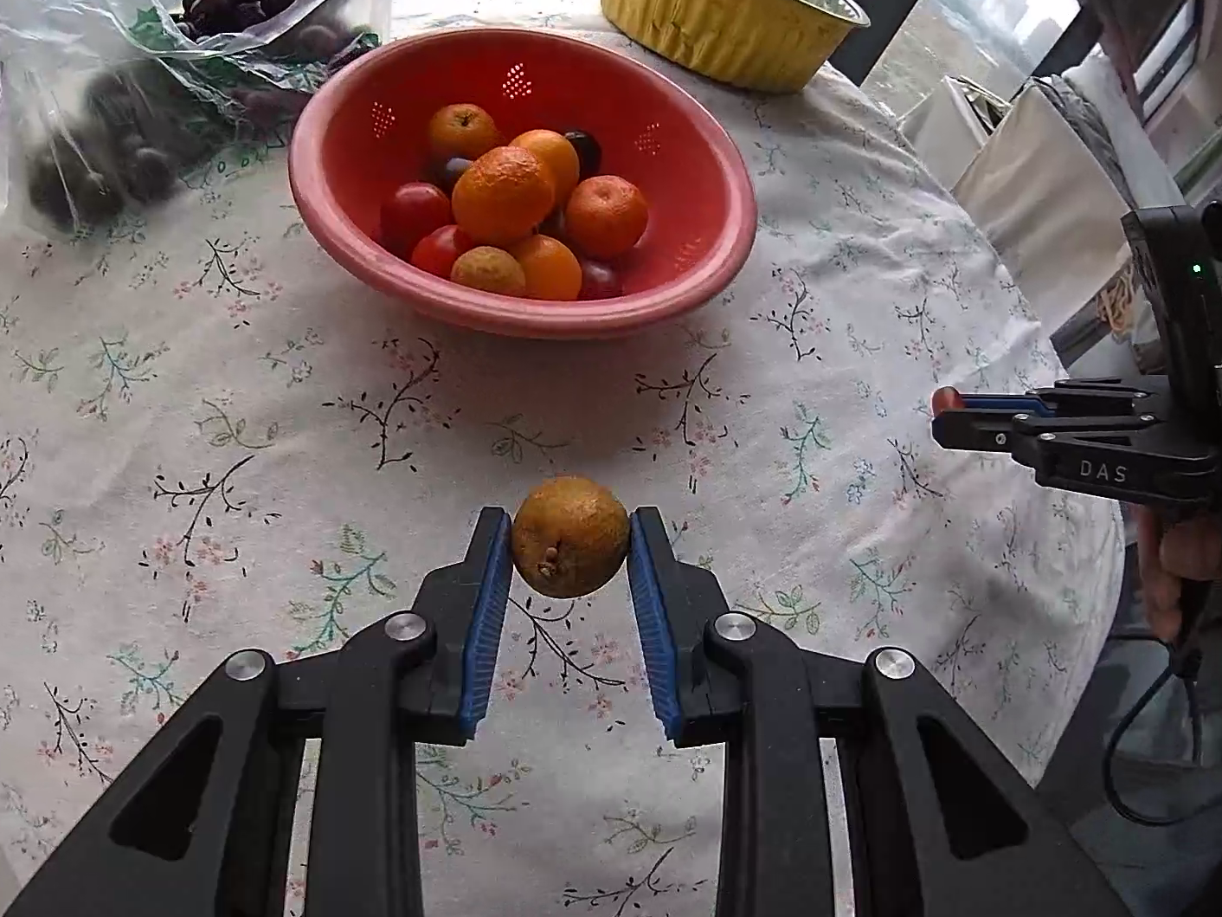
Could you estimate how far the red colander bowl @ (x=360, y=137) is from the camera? approx. 20.8 centimeters
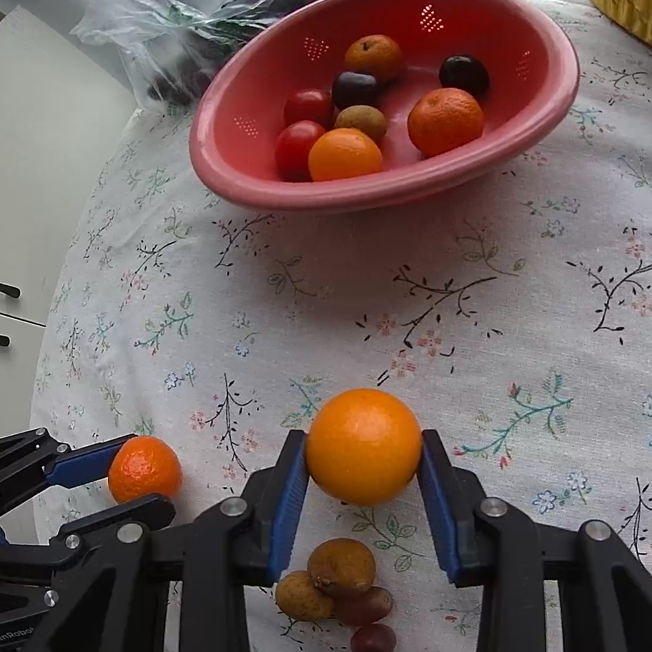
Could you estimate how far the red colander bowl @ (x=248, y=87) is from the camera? approx. 16.7 centimeters
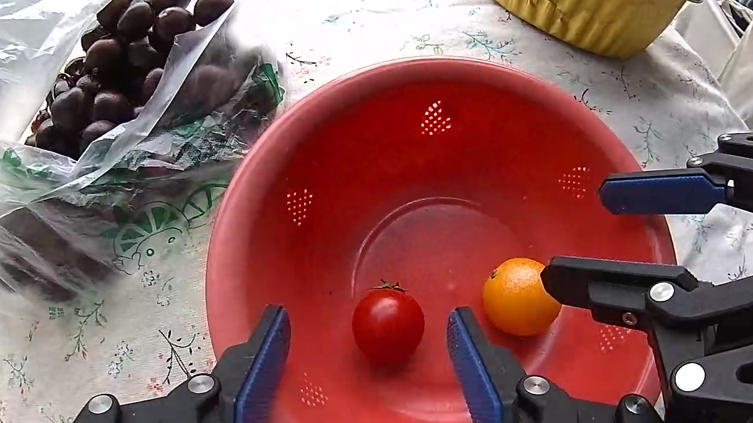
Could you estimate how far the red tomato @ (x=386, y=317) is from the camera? approx. 13.8 centimeters
